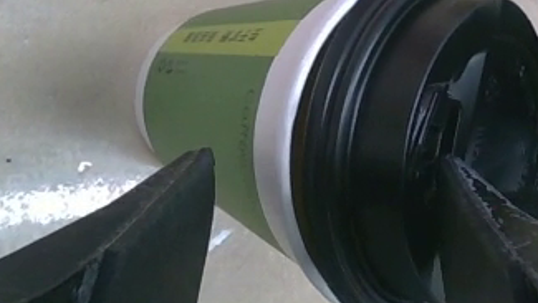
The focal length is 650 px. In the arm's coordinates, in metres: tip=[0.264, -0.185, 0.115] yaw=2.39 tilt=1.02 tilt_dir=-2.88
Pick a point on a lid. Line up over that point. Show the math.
Lid: pixel (399, 134)
Where the gripper would land: (322, 171)
Gap right in the picture: about 0.001 m
Gap up in the picture: about 0.011 m
Picture right, in the arm's axes = (cos(yaw), sin(yaw)) = (cos(2.39), sin(2.39)) = (-0.731, 0.683)
Picture up, in the arm's axes = (-sin(yaw), cos(yaw)) = (-0.683, -0.731)
Move = gap right * picture right + gap up * picture up = 0.001 * (-0.731, 0.683) + 0.011 * (-0.683, -0.731) = (-0.008, -0.007) m
Target = tip + move = (0.264, -0.185) + (-0.008, -0.007) = (0.256, -0.192) m
Length of the move = sqrt((-0.008)^2 + (-0.007)^2) = 0.011 m
Lined up before the move (within 0.02 m)? 0.011 < 0.02, so yes
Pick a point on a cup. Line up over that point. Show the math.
Cup: pixel (224, 101)
Where the gripper would land: (322, 171)
Gap right in the picture: about -0.010 m
Gap up in the picture: about 0.015 m
Picture right, in the arm's axes = (cos(yaw), sin(yaw)) = (cos(2.39), sin(2.39)) = (-0.731, 0.683)
Picture up, in the arm's axes = (-sin(yaw), cos(yaw)) = (-0.683, -0.731)
Move = gap right * picture right + gap up * picture up = -0.010 * (-0.731, 0.683) + 0.015 * (-0.683, -0.731) = (-0.003, -0.018) m
Target = tip + move = (0.264, -0.185) + (-0.003, -0.018) = (0.261, -0.203) m
Length of the move = sqrt((-0.003)^2 + (-0.018)^2) = 0.018 m
Lined up before the move (within 0.02 m)? 0.018 < 0.02, so yes
